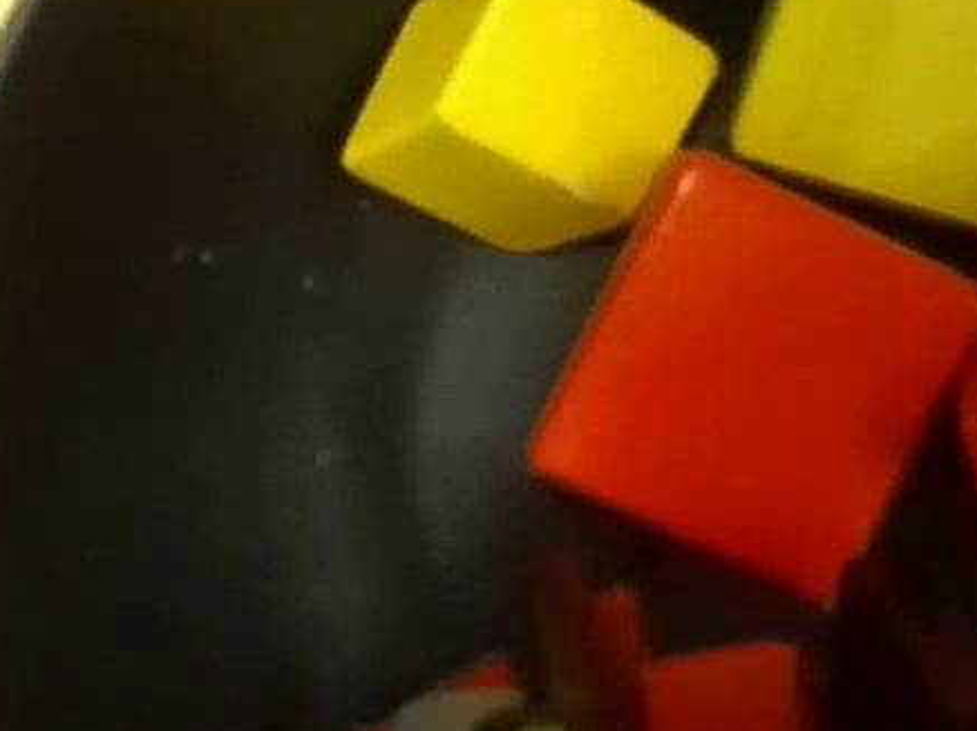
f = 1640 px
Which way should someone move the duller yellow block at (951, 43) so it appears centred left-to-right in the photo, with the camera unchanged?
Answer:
left
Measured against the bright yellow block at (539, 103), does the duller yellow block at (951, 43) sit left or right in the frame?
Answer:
right
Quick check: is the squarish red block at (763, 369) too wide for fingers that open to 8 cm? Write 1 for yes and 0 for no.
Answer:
0
